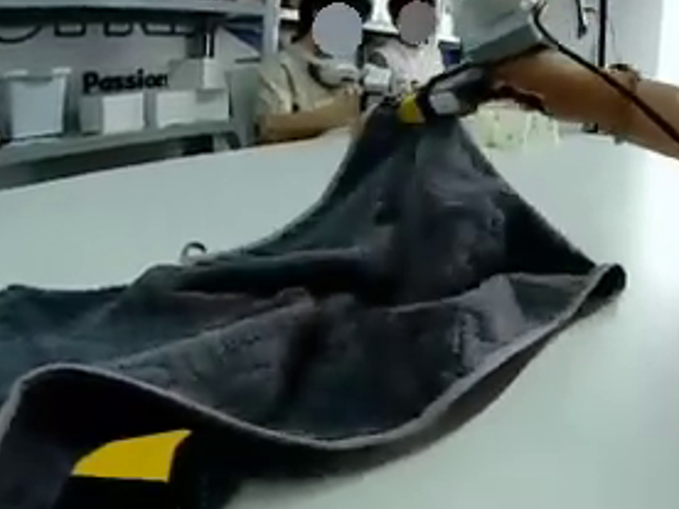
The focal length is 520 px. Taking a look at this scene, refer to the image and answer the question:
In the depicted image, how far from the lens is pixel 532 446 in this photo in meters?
0.227

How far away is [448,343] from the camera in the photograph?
0.300 meters

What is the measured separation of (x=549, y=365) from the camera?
0.958ft

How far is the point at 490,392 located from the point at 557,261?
18.2cm

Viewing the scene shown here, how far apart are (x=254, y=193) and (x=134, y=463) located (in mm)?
667

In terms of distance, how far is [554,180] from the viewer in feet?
2.668

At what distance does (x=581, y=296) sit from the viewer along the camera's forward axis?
1.142 ft

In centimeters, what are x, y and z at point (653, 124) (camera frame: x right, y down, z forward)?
(22.9, -9.7, 32.7)

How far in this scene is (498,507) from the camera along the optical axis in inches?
7.59

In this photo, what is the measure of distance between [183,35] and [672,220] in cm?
239.8

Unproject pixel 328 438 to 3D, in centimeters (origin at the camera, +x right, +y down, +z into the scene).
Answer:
(-0.9, 8.5, 23.6)

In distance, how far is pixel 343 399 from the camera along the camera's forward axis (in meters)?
0.266

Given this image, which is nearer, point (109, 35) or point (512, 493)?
point (512, 493)

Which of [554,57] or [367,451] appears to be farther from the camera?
[554,57]

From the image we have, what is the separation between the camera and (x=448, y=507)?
19.7 centimetres

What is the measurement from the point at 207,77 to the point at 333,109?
91.2cm

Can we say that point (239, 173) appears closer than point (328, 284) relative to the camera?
No

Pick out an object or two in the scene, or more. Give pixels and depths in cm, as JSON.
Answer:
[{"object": "dark grey towel", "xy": [296, 323], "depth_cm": 31.5}]
